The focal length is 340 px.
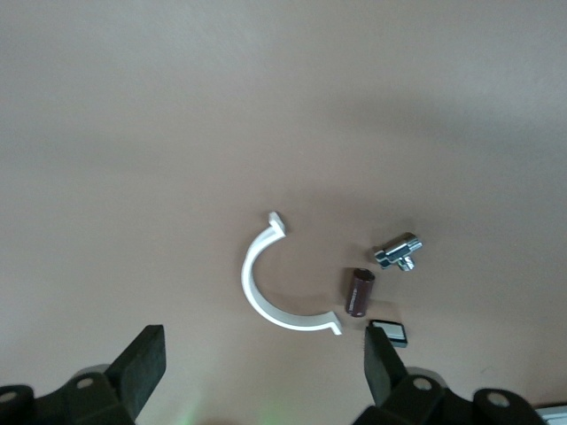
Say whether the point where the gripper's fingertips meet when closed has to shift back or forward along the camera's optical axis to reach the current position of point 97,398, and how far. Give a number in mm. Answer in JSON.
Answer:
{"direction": "back", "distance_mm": 67}

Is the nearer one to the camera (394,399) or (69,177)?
(394,399)

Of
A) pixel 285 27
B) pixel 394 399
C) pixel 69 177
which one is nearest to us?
pixel 394 399

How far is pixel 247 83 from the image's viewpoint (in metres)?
0.378

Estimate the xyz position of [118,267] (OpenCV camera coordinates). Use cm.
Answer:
(-24.0, 7.4, 48.9)

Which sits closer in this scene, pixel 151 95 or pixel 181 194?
pixel 151 95

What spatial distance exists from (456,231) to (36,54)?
0.535 metres

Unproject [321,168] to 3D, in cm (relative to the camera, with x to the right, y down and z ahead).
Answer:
(4.2, -5.7, 41.2)

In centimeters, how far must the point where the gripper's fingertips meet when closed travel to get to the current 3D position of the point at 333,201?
28.4

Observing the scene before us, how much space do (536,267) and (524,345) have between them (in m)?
0.135

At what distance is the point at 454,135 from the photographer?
38.7 centimetres

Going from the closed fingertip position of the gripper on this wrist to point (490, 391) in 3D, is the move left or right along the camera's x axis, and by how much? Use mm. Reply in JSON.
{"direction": "right", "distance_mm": 72}

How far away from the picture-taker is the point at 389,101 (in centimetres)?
37.7

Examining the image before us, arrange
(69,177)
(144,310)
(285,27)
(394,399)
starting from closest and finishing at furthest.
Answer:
(394,399) < (285,27) < (69,177) < (144,310)

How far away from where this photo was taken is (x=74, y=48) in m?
0.375

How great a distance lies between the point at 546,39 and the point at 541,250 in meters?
0.250

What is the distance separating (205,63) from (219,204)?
16.5 centimetres

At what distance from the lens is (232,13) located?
1.154 ft

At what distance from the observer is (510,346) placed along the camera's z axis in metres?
0.502

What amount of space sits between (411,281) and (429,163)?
164mm

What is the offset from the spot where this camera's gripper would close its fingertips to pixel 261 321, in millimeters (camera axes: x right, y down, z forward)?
(-26, 95, 347)

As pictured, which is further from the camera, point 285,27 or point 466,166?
point 466,166

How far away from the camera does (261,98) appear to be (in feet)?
1.259

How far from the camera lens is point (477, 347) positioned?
506 millimetres

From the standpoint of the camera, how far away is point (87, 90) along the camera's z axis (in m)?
0.392

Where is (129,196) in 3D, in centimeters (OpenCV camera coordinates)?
(-20.2, -2.6, 44.2)

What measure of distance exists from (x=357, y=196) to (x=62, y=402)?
14.42 inches
